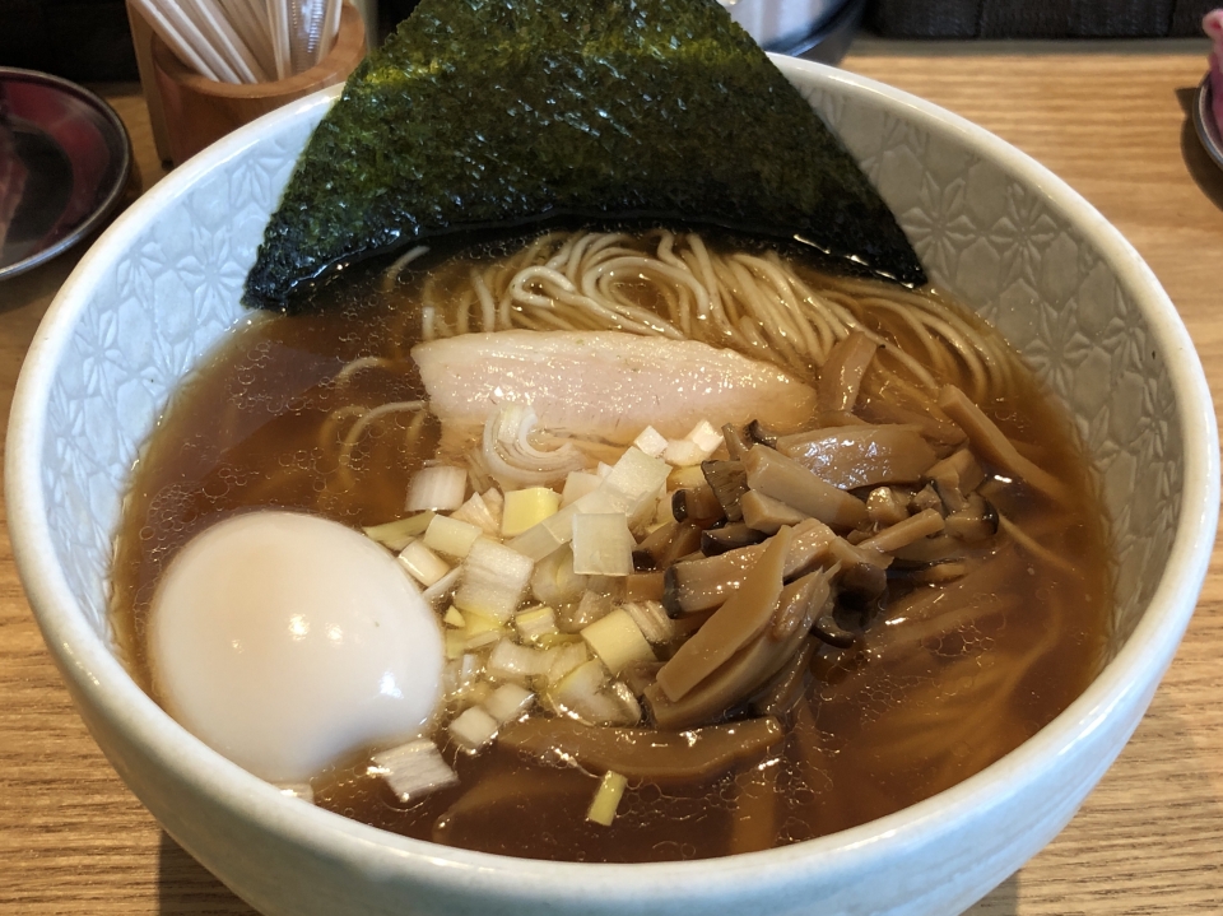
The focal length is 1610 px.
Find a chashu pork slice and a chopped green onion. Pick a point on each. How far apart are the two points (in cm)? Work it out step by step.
Chashu pork slice: at (607, 384), depth ~ 30.0 cm
Chopped green onion: at (413, 770), depth ~ 23.9 cm
Offset in the image plane ~ 6.6 cm
Depth offset = 30.0 - 23.9 = 6.1 cm
Straight-line distance = sqrt(offset in the image plane**2 + depth offset**2) = sqrt(6.6**2 + 6.1**2) = 9.0 cm
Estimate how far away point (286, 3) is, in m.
0.306
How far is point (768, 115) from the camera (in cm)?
30.1
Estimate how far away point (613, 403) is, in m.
0.297
